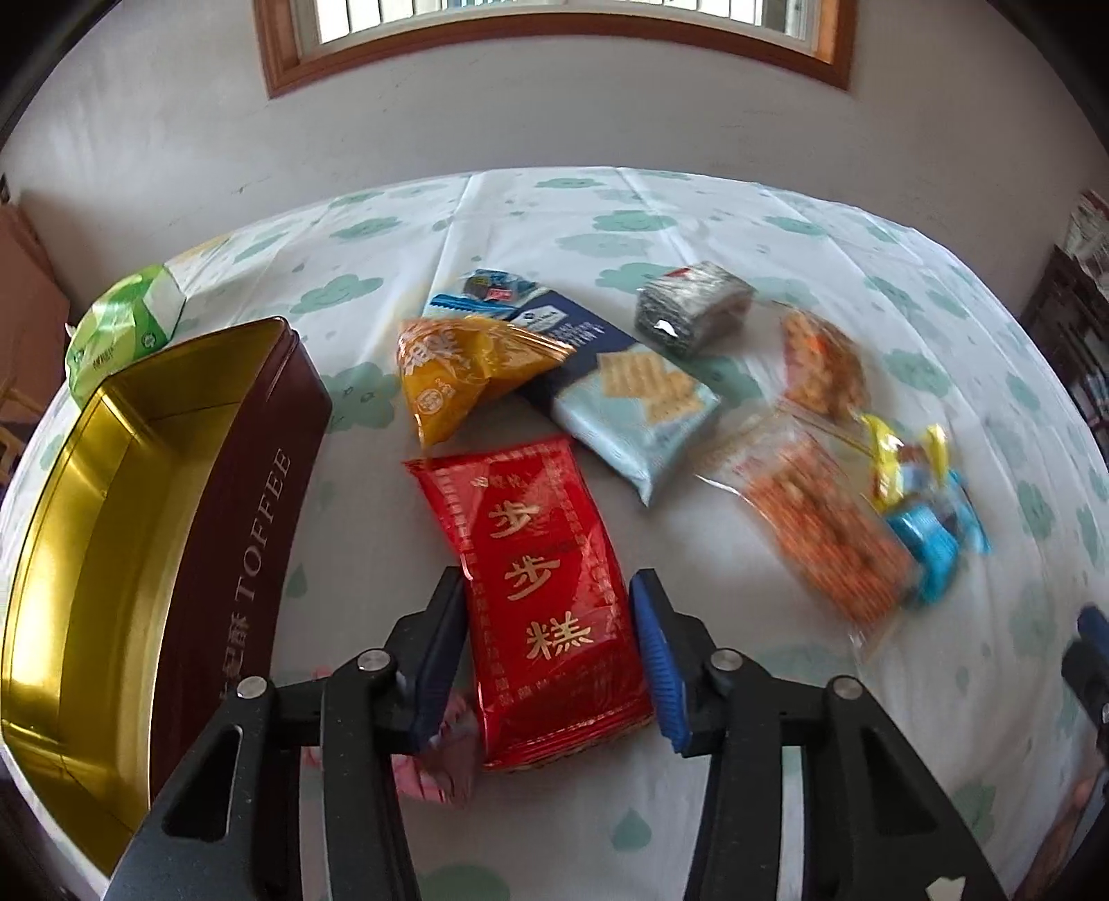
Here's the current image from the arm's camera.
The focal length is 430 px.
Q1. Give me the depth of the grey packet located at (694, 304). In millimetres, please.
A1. ~181 mm

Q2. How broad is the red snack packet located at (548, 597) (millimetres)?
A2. ~41 mm

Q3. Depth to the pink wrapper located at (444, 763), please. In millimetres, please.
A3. ~82 mm

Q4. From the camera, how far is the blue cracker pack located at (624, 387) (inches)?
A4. ~6.4 in

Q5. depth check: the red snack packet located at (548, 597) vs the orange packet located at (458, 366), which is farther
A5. the orange packet

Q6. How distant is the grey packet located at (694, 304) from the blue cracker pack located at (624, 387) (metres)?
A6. ~0.061 m

